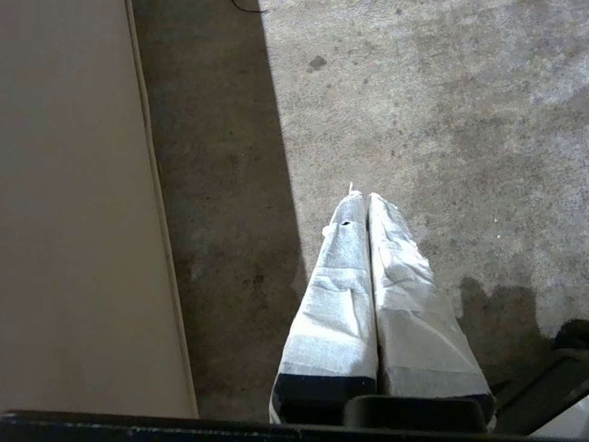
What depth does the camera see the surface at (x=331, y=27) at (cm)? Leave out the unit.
58.2
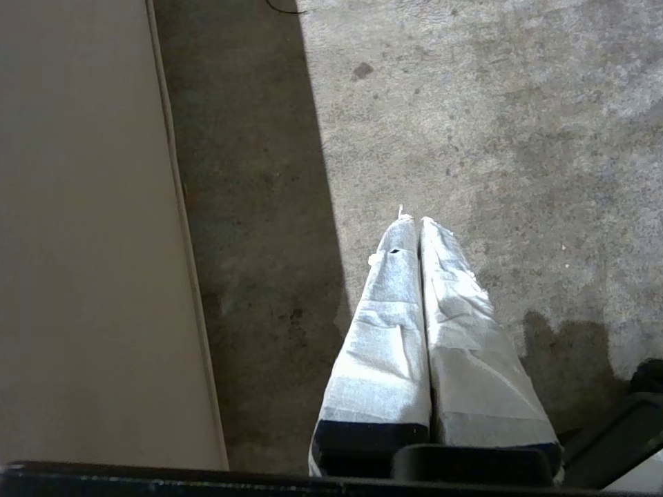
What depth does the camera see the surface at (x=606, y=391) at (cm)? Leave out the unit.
53.4
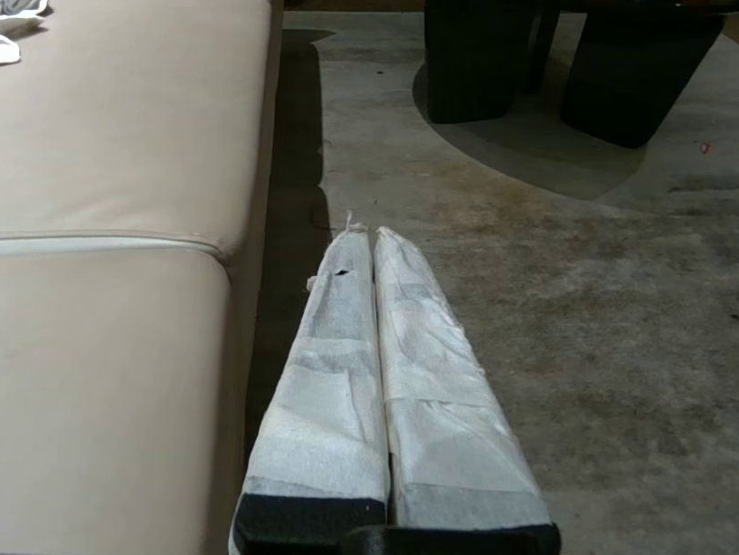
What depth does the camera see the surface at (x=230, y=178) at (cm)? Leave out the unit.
58.8
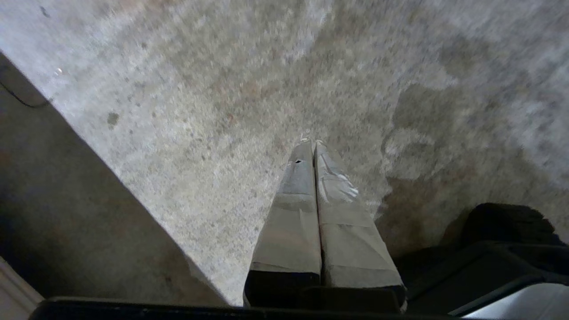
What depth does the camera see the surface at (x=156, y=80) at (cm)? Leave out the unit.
48.1
